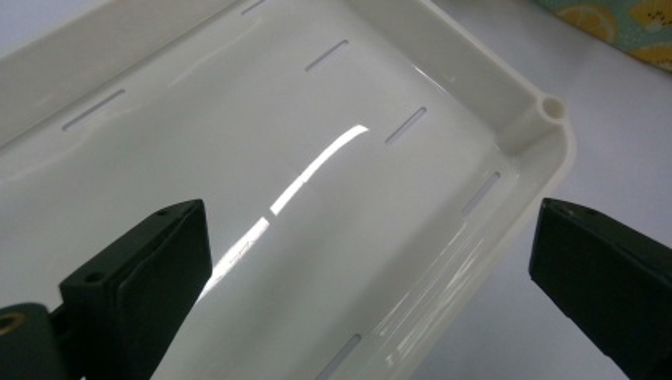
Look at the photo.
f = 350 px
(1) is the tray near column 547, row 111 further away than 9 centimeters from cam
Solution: Yes.
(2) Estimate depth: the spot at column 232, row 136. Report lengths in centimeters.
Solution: The depth is 18.0 centimeters.
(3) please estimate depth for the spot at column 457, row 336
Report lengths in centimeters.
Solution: Depth: 15.9 centimeters.
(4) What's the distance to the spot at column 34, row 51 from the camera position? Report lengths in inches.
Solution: Approximately 5.9 inches.
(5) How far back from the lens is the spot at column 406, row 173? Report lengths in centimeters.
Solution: The depth is 18.4 centimeters.
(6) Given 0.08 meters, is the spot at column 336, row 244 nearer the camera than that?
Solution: No.
